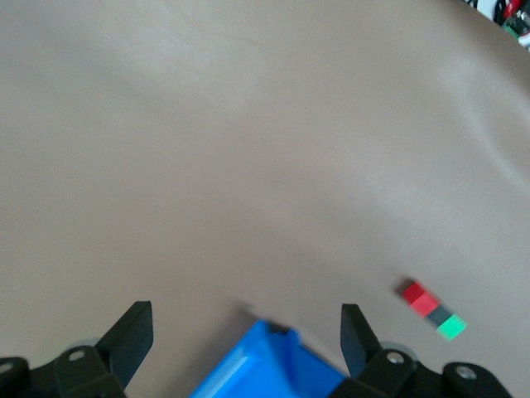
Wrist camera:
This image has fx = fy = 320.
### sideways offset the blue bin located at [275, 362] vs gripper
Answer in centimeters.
Looks like 2.1 centimeters to the right.

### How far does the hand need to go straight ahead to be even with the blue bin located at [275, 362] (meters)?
Roughly 0.260 meters.

